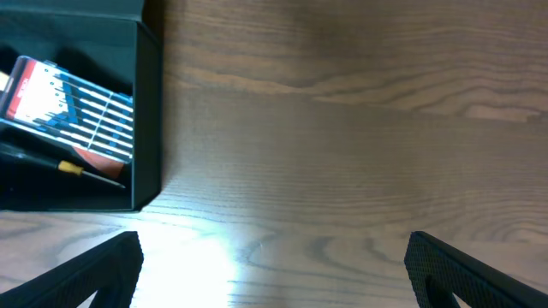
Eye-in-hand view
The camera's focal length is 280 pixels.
(1) Checking: how far is the point at [175, 45] from the point at [455, 56]?
(a) 0.375 meters
(b) 0.855 meters
(c) 0.566 meters
(d) 1.292 meters
Solution: a
(2) Checking: how far is the point at [425, 239] from the point at [429, 47]?
(a) 0.376 meters
(b) 0.147 meters
(c) 0.092 meters
(d) 0.235 meters
Solution: a
(3) Checking: how far is the point at [257, 181] from the point at [350, 104]?
(a) 0.160 meters
(b) 0.075 meters
Solution: a
